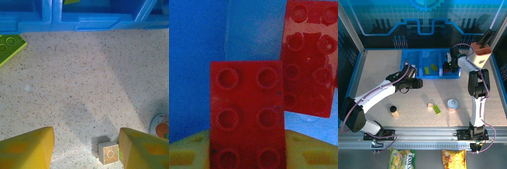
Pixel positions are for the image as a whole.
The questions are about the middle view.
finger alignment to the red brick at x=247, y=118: 0mm to the left and 20mm up.
